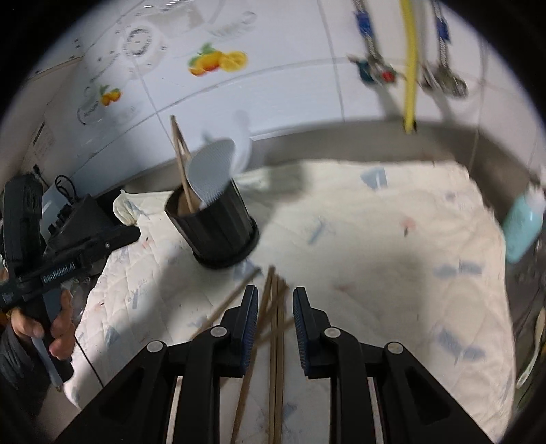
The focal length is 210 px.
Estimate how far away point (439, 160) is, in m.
0.30
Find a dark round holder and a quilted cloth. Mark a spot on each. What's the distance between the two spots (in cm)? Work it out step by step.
Dark round holder: pixel (220, 233), depth ≈ 26.4 cm
Quilted cloth: pixel (395, 248), depth ≈ 25.1 cm
Offset across the image ≈ 23.4 cm
Depth offset = 26.4 - 25.1 = 1.3 cm
Distance = √(offset across the image² + depth offset²) = √(23.4² + 1.3²) = 23.4 cm
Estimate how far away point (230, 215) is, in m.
0.26
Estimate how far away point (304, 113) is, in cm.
31.0
